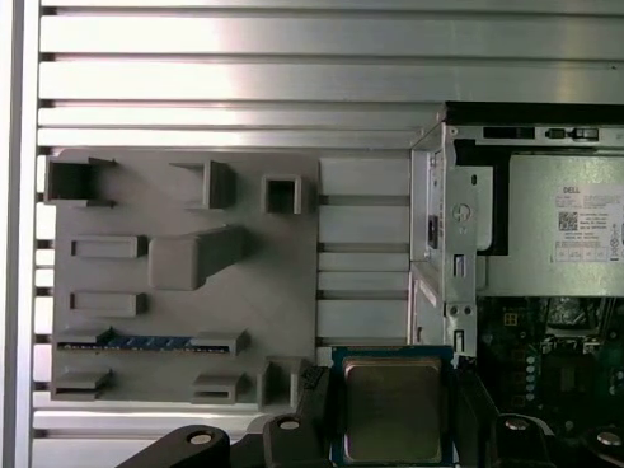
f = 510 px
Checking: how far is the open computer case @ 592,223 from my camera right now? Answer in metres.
Approx. 0.269 m

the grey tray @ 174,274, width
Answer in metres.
Approx. 0.216 m

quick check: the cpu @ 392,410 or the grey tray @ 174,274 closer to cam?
The cpu

